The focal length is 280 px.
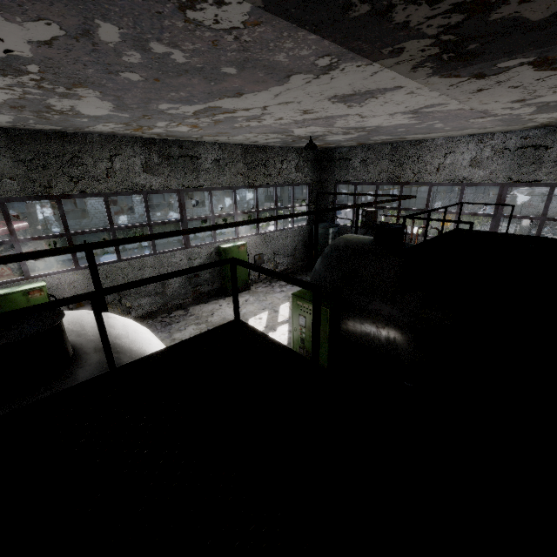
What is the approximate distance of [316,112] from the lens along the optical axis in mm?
6582

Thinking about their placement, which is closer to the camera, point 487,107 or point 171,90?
point 171,90

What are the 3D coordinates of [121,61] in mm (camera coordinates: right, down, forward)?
(-1959, -2708, 3473)

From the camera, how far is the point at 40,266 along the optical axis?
1316cm

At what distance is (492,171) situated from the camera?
36.0 ft

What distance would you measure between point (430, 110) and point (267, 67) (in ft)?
16.0

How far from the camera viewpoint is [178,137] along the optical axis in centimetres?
1010

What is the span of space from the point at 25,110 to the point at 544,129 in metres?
15.1

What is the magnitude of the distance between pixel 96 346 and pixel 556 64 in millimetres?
7183

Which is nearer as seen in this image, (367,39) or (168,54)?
(367,39)

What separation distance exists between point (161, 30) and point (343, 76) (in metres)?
2.61

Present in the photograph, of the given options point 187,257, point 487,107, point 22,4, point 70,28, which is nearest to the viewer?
point 22,4

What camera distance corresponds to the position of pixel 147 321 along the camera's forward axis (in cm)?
1144

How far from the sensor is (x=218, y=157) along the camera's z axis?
39.5 ft

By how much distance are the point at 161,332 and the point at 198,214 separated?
95.9 ft

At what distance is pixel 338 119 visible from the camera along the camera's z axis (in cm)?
748

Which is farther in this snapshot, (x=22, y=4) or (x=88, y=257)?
(x=88, y=257)

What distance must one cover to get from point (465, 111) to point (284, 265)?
1106 cm

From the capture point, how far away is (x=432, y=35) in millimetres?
2973

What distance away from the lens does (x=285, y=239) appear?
16094mm

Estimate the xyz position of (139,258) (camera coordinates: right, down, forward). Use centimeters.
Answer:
(-541, -76, 1085)

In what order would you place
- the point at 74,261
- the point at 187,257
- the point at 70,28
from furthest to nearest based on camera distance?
the point at 187,257 → the point at 74,261 → the point at 70,28

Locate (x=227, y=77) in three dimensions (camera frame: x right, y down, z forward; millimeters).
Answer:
(-756, -2977, 4133)
